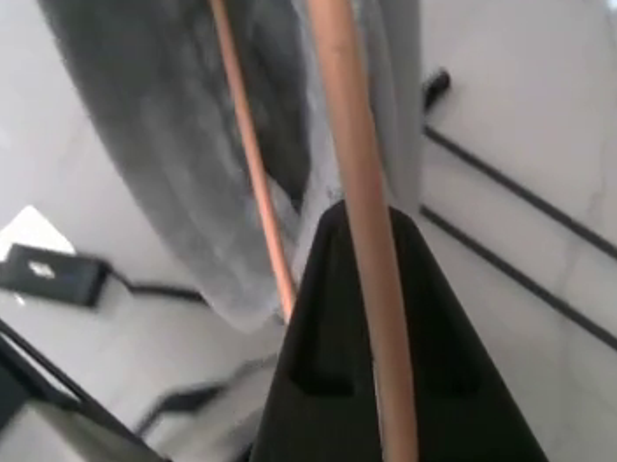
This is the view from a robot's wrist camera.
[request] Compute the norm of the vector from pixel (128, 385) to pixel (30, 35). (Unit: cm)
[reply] 84.5
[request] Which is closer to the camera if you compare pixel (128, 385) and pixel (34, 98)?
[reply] pixel (128, 385)
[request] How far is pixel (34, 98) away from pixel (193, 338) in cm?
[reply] 66.1
